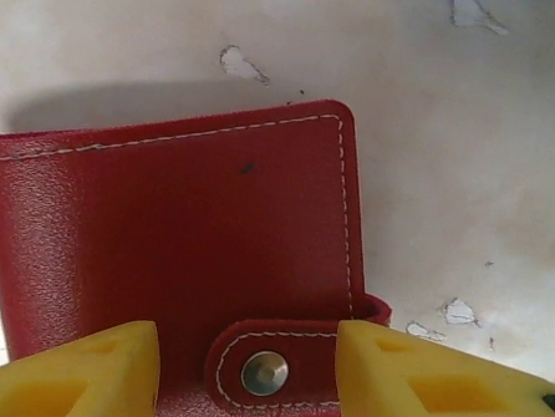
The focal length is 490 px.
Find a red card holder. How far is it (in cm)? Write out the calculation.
Position in the image: (213, 228)
Edges: (1, 311), (363, 272)
Span in pixels = √((363 − 1)² + (311 − 272)²) = 364 px
Physical span ≈ 7.1 cm
Depth = focal length × physical span ÷ span in pixels = 490 × 7.1 ÷ 364 = 9.6 cm
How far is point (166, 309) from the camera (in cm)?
9.5
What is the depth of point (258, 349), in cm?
9.4
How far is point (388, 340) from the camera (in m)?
0.080
